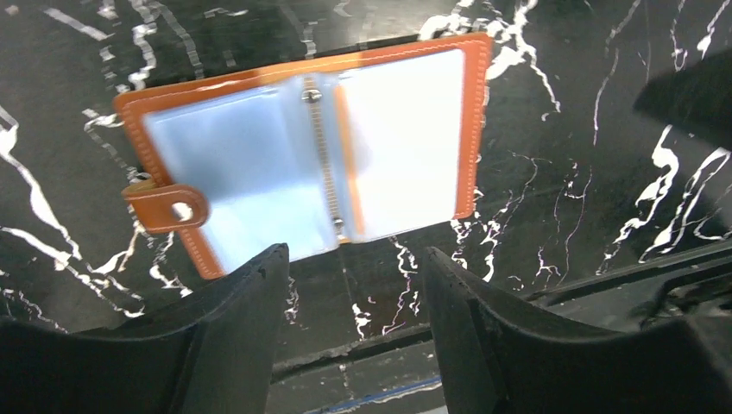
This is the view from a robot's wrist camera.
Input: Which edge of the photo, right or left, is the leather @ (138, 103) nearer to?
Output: left
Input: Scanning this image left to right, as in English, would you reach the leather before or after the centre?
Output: before
